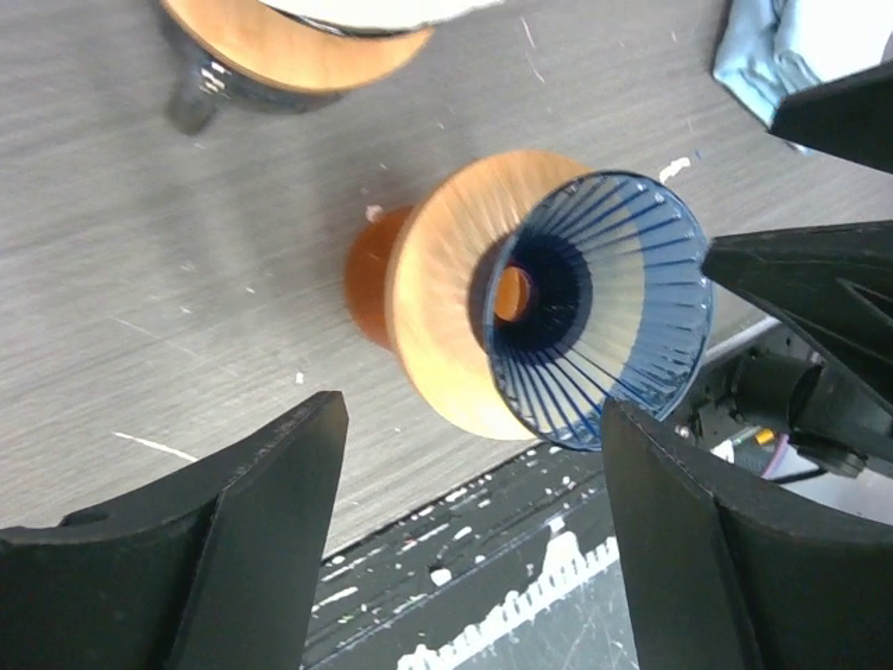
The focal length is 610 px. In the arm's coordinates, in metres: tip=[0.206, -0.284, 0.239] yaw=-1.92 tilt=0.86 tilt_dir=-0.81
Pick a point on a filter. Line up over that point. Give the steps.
Filter: pixel (599, 289)
Where the gripper would land: (292, 326)
Error right in the picture ≈ 0.098 m
Error up in the picture ≈ 0.025 m
Picture right, in the arm's axes = (cos(yaw), sin(yaw)) = (cos(-1.92), sin(-1.92)) = (-0.342, -0.940)
Picture up, in the arm's axes = (-sin(yaw), cos(yaw)) = (0.940, -0.342)
Move = error right * picture right + error up * picture up = 0.098 * (-0.342, -0.940) + 0.025 * (0.940, -0.342) = (-0.010, -0.101) m
New position = tip + move = (0.206, -0.284) + (-0.010, -0.101) = (0.196, -0.385) m
Distance to move = sqrt((-0.010)^2 + (-0.101)^2) = 0.101 m
Lined up already (within 0.02 m)? 0.101 >= 0.02, so no
